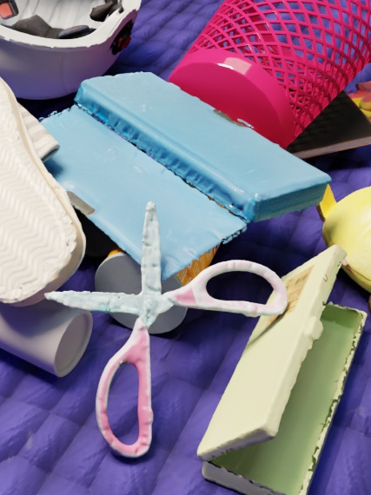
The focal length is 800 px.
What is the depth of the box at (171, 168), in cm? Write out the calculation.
Edge pixels: (84, 80), (301, 209)
Actual span ≈ 20.8 cm
Apparent span = sqrt((301 - 84)^2 + (209 - 80)^2) = 252 px
Depth = focal length * actual span / apparent span = 800 * 20.8 / 252 = 66.0 cm
